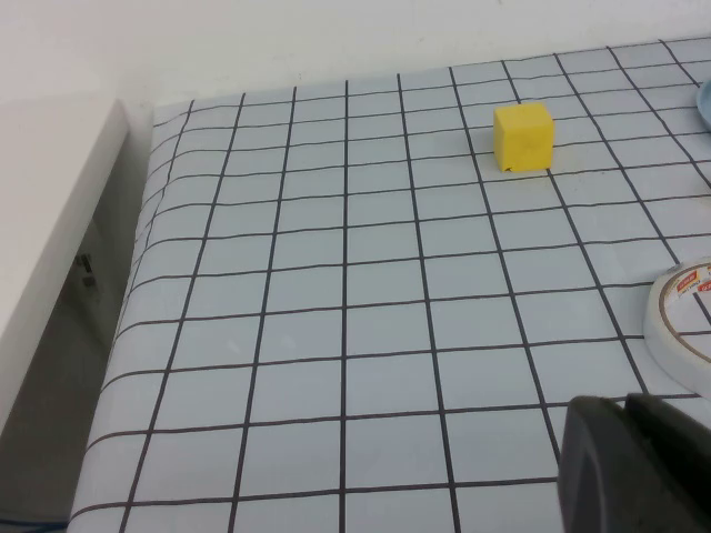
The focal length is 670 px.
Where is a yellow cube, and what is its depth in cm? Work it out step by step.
Pixel: (524, 128)
Endpoints: (523, 104), (523, 170)
Size in the image = 170 - 104 = 66 px
Real size ≈ 4.8 cm
Depth = focal length · real size / size in the image = 670 · 4.8 / 66 = 48.7 cm
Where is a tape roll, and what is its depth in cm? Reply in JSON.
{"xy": [672, 305], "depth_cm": 37.5}
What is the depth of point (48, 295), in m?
0.465
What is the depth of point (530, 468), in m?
0.309
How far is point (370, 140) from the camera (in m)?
0.564
